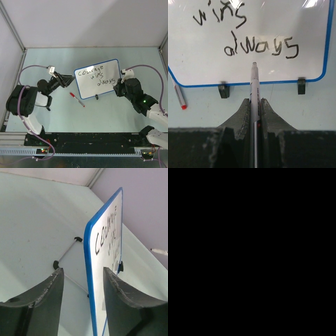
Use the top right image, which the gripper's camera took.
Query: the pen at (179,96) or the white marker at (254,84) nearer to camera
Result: the white marker
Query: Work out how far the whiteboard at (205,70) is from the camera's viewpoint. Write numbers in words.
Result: twenty-nine centimetres
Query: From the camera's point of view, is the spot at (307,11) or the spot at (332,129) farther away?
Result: the spot at (332,129)
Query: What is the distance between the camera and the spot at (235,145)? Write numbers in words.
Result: five centimetres
